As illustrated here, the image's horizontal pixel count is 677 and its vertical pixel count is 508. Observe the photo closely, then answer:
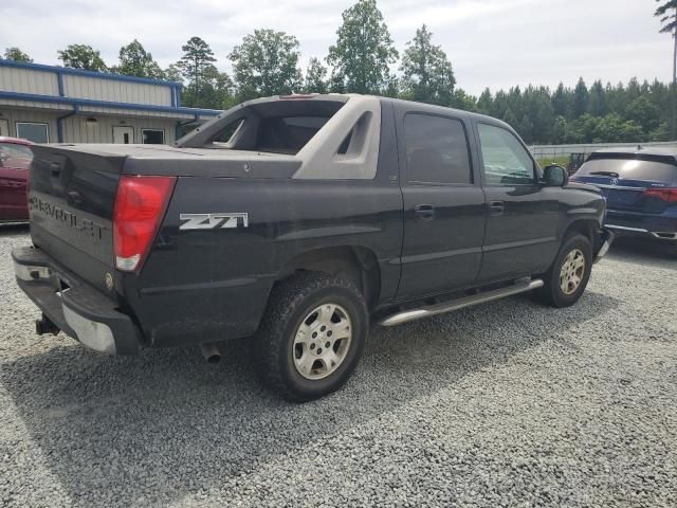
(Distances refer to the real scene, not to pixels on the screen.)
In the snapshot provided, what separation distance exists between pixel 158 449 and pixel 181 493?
1.28 ft

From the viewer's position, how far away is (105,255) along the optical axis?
8.45 ft

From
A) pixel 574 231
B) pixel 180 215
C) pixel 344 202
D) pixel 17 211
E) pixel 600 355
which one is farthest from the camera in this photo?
pixel 17 211

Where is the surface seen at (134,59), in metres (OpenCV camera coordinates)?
(-28.12, -26.81, 71.69)

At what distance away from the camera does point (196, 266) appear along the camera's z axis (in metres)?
2.57

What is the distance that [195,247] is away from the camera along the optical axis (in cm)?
255

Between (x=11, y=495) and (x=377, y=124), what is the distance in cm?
282

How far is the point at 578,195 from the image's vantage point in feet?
17.1

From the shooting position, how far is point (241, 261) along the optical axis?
107 inches

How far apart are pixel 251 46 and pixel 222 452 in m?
74.7

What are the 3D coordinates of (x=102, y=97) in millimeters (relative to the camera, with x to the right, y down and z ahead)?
(-9003, -5941, 19766)

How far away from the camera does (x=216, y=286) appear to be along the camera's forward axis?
2.66 meters

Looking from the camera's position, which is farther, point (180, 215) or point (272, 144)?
point (272, 144)

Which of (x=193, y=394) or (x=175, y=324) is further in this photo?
(x=193, y=394)

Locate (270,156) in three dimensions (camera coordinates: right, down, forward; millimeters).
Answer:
(-400, -573, 3041)

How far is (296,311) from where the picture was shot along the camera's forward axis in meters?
2.97

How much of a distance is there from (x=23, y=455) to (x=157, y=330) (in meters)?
0.89

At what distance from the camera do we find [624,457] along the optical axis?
2.77m

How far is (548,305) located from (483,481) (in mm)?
3237

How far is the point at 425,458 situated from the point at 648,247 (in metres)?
8.48

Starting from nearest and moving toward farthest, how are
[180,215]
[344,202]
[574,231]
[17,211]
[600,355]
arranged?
[180,215] < [344,202] < [600,355] < [574,231] < [17,211]

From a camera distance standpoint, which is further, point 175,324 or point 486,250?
point 486,250

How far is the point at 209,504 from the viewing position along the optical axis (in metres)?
2.28
